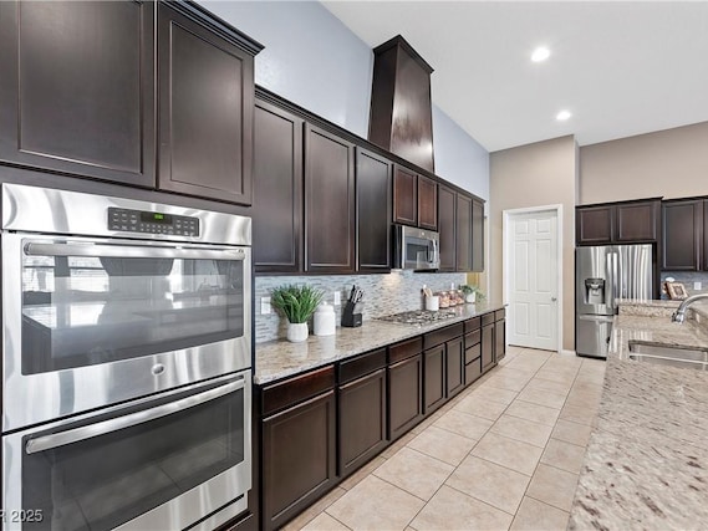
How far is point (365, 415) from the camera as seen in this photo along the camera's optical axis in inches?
88.0

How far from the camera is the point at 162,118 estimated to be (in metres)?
1.32

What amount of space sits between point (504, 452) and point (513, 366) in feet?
7.89

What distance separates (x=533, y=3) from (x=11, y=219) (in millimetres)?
3592

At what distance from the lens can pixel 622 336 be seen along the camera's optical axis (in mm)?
2116

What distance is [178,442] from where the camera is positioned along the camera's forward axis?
136 centimetres

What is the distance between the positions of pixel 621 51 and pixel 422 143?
2123 millimetres

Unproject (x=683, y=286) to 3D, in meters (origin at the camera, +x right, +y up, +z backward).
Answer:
(4.78, -0.31, -4.42)

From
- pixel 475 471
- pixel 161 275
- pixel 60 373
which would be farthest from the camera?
pixel 475 471

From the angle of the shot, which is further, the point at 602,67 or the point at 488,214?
the point at 488,214

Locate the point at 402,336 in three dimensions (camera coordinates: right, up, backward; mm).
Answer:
(390, -555, -2515)

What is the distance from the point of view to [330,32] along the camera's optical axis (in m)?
2.83

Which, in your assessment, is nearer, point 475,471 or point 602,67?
point 475,471

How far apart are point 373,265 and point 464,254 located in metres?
2.18

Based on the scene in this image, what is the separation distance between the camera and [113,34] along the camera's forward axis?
121 cm

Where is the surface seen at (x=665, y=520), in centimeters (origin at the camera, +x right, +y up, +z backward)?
(55, -45, -54)

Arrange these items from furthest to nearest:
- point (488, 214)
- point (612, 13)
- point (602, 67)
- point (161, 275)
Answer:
point (488, 214), point (602, 67), point (612, 13), point (161, 275)

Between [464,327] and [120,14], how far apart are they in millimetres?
3477

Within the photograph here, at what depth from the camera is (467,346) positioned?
3.57 metres

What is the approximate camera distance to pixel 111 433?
118cm

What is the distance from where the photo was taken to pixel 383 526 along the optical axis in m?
1.79

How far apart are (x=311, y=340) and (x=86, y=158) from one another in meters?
1.61

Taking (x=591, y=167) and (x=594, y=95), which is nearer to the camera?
(x=594, y=95)
